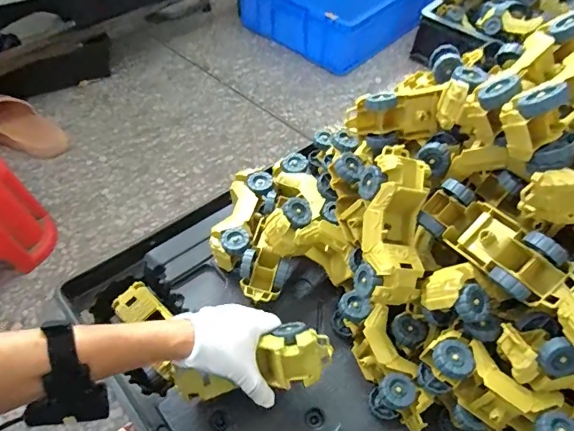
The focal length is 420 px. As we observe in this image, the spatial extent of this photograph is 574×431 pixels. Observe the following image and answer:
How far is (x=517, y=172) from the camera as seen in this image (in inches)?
18.46

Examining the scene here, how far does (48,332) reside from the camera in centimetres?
34.0

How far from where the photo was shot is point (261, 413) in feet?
1.568

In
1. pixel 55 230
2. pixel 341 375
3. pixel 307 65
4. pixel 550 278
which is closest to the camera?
pixel 550 278

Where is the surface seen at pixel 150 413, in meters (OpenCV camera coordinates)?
(-0.172, 0.251, 0.495)

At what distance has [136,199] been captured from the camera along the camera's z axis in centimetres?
85.9

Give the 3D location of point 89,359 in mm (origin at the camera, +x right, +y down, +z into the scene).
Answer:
(-172, 126, 347)

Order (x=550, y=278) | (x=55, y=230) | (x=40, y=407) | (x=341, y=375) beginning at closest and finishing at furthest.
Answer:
(x=40, y=407), (x=550, y=278), (x=341, y=375), (x=55, y=230)

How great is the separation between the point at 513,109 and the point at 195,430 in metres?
0.470

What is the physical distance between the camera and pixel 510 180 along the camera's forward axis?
48.0cm

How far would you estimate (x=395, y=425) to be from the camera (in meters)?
0.468

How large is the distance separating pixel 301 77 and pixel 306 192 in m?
0.605

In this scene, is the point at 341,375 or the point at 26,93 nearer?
the point at 341,375

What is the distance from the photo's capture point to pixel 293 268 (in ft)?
2.013

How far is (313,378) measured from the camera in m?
0.425

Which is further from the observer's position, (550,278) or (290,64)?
(290,64)

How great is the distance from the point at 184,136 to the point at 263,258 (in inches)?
20.02

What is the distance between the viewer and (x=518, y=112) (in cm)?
38.9

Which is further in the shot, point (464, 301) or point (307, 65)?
point (307, 65)

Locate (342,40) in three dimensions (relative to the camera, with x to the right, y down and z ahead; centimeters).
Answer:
(13.8, -43.0, 111.5)

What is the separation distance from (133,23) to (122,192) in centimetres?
54.2

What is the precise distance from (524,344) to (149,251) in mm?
497

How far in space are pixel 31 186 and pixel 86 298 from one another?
41.2 cm
